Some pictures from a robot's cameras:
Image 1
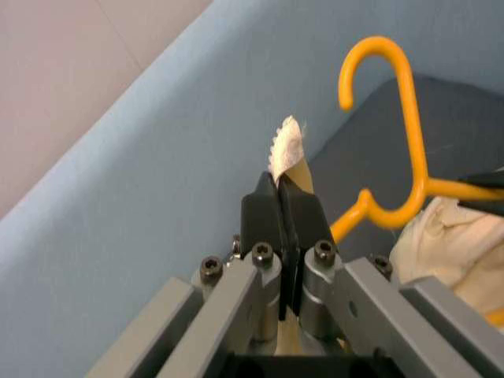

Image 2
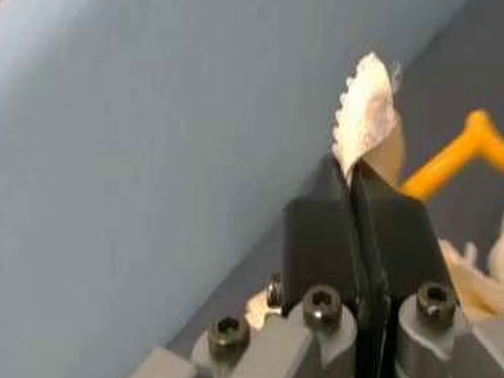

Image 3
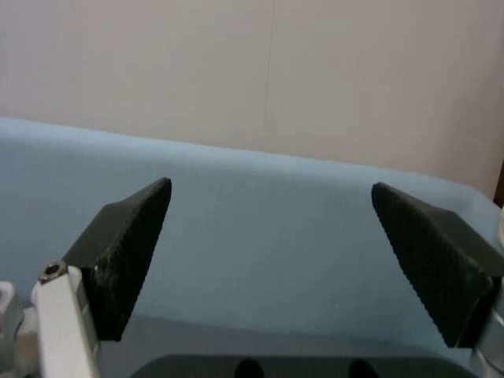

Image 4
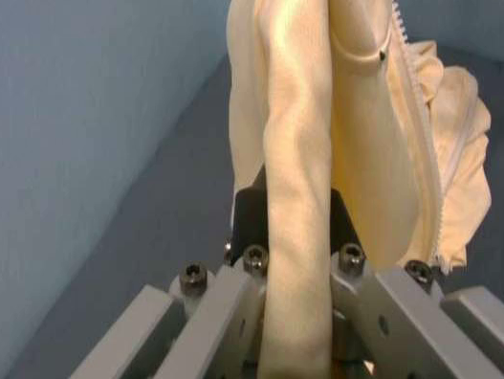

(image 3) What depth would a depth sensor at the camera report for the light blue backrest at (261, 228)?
399 mm
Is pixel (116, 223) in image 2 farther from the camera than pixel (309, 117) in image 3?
yes
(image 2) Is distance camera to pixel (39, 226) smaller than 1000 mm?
yes
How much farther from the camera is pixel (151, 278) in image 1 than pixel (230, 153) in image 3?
204 mm
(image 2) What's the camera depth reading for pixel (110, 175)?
565 mm
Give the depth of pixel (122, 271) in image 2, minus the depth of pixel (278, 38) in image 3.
179 mm
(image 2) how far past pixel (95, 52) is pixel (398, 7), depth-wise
167 mm
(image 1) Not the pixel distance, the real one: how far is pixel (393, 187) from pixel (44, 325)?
753 mm
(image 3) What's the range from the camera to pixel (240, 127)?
474 mm
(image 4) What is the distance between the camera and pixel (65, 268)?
508 mm
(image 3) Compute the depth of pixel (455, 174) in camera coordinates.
505 mm
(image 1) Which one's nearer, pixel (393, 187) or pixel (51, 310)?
pixel (51, 310)
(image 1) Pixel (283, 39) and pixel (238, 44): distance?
106 mm
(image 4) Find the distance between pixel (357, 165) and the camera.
153 mm
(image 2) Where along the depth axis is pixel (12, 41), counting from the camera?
496 mm
